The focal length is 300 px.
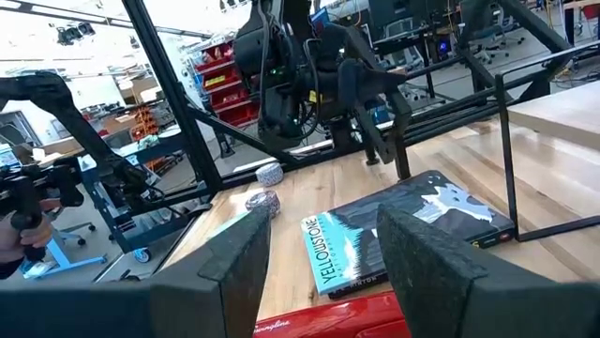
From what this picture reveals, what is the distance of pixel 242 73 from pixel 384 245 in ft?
1.302

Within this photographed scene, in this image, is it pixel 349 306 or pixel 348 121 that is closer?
pixel 349 306

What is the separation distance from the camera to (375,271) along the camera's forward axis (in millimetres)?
314

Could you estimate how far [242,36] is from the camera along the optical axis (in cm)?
43.9

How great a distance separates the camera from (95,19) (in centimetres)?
410.5

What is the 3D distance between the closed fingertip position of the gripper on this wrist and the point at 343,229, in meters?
0.304

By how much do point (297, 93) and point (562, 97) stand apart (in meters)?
0.303

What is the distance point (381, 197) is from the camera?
0.439 metres

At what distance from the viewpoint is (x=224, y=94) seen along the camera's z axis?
4.700 metres

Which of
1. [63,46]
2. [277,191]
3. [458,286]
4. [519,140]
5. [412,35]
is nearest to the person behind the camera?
[458,286]

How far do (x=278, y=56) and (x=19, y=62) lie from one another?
509.7cm

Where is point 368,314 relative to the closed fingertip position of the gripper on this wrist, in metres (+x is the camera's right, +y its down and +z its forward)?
(0.043, 0.095, 0.125)

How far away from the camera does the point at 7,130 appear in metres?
3.510

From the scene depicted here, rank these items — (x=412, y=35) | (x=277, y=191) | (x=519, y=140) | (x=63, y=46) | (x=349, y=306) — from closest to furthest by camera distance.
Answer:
(x=349, y=306) → (x=519, y=140) → (x=277, y=191) → (x=412, y=35) → (x=63, y=46)

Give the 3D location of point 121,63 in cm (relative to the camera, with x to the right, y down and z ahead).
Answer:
(-262.9, -152.9, 441.5)

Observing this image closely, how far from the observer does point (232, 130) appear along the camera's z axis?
763 millimetres

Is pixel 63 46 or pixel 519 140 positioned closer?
pixel 519 140

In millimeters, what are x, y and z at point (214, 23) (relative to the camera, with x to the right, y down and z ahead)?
(-1253, -2107, 4395)

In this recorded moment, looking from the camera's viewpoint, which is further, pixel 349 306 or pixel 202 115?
pixel 202 115

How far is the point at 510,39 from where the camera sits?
4971 millimetres

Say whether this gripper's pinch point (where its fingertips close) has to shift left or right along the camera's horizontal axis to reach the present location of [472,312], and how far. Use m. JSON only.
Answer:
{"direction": "right", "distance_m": 0.023}

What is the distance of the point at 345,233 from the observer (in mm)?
392

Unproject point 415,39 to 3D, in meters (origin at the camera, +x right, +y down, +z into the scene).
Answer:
(1.314, -1.443, 3.408)

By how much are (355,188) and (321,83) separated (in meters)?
0.211

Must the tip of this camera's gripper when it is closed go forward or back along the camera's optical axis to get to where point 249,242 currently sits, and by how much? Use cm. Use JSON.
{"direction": "back", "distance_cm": 3.4}

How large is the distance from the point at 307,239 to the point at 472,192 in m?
0.247

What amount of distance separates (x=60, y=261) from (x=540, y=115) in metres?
3.558
